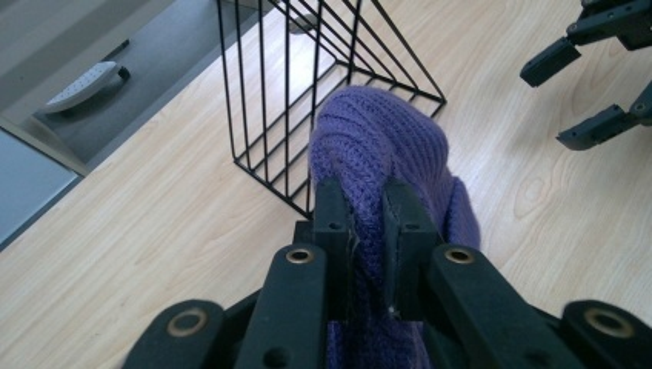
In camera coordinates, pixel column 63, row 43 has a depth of 110.3 cm.
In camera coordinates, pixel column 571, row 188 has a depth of 28.0 cm.
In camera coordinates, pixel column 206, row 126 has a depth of 43.9 cm.
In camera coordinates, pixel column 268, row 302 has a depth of 5.7 cm.
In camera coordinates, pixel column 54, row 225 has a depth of 41.9 cm.
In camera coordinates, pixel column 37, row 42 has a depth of 105.3 cm.
